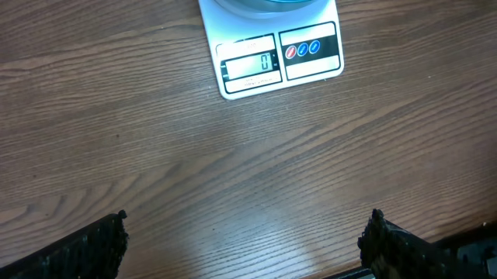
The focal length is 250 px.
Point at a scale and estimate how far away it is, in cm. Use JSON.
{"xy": [276, 51], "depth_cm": 29.0}
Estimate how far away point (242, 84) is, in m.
0.293
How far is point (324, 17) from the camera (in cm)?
28.9
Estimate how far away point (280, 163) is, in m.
0.322
